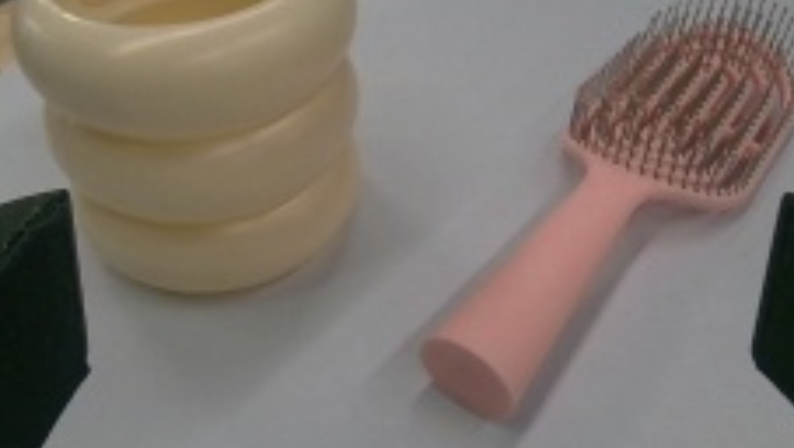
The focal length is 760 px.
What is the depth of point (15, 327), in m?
0.078
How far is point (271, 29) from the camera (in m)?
0.204
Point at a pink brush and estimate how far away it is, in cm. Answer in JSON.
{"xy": [680, 117], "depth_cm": 29.3}
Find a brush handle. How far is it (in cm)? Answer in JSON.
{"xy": [484, 348], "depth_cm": 20.6}
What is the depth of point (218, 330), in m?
0.251
